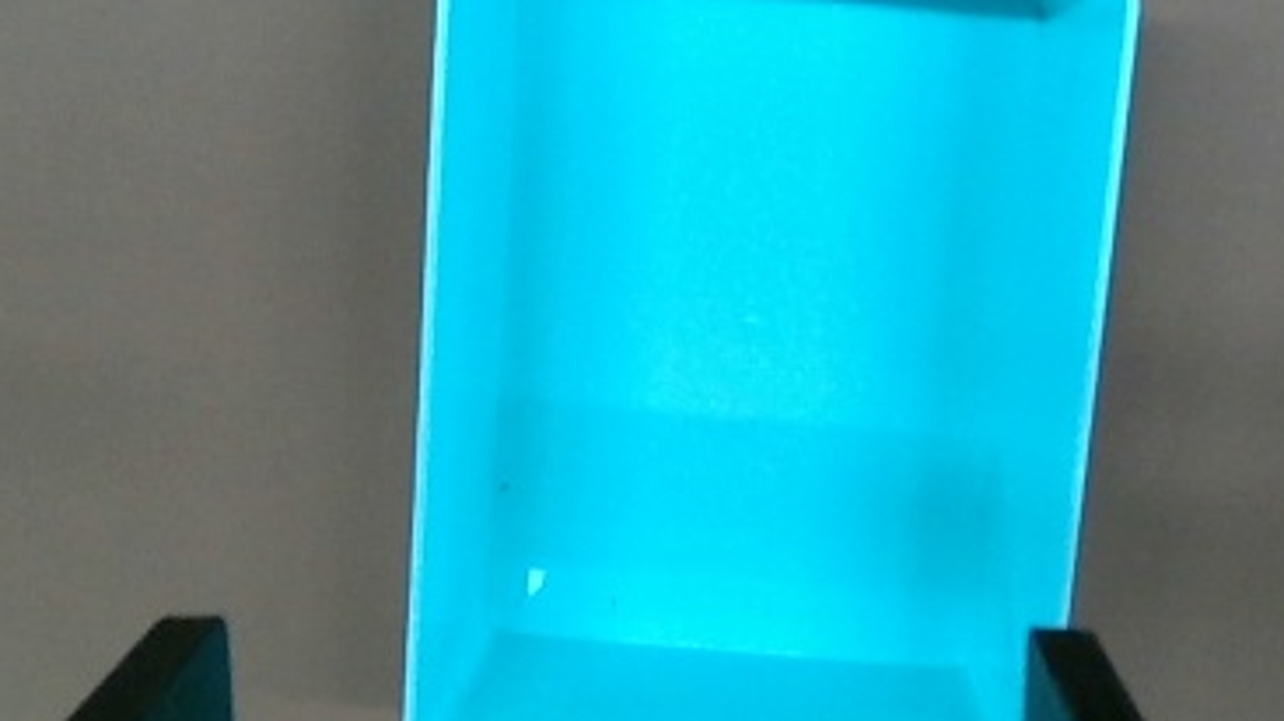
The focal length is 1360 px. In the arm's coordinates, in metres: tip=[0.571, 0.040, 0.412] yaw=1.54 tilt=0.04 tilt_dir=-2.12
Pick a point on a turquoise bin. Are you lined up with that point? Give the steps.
Turquoise bin: at (771, 208)
Going straight down, the gripper lands at: (729, 209)
Offset right in the picture ≈ 0.018 m
Offset up in the picture ≈ 0.001 m
Picture right, in the arm's axes = (cos(yaw), sin(yaw)) = (cos(1.54), sin(1.54)) = (0.031, 1.000)
Picture up, in the arm's axes = (-sin(yaw), cos(yaw)) = (-1.000, 0.031)
Move = offset right × picture right + offset up × picture up = 0.018 × (0.031, 1.000) + 0.001 × (-1.000, 0.031) = (0.000, 0.018) m
Target = tip + move = (0.571, 0.040) + (0.000, 0.018) = (0.571, 0.058) m
Length of the move = √(0.000² + 0.018²) = 0.018 m
Lined up (within 0.02 m)? 0.018 < 0.02, so yes
